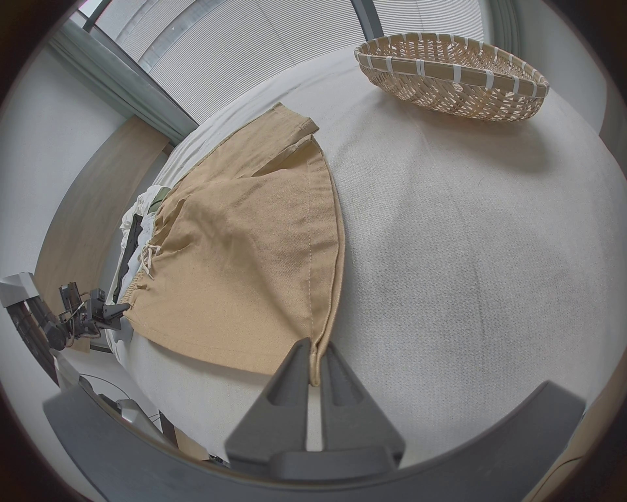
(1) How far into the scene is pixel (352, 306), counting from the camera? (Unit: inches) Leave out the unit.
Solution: 4.5
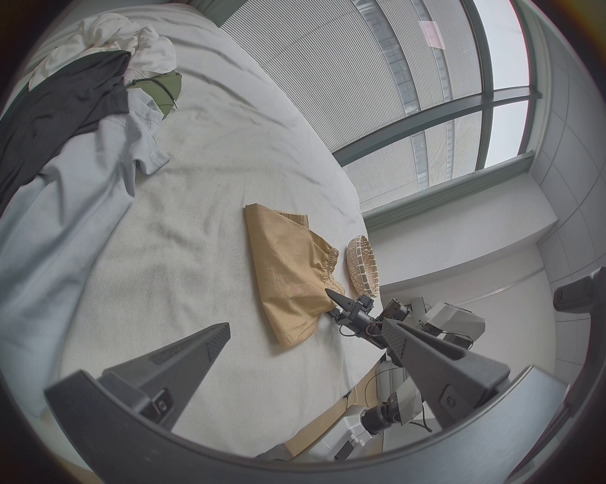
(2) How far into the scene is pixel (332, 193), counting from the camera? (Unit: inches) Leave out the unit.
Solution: 31.1
